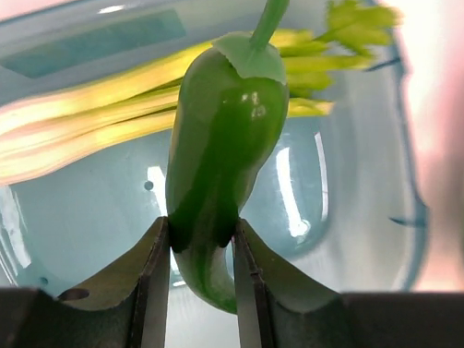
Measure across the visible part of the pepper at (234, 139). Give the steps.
True size ≈ 3.1 cm
Edges: (174, 124), (272, 149)
Apparent size = √((272 - 174)² + (149 - 124)²) = 101 px
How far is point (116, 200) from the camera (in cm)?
31.3
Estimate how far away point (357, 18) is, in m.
0.200
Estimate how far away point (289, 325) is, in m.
0.046
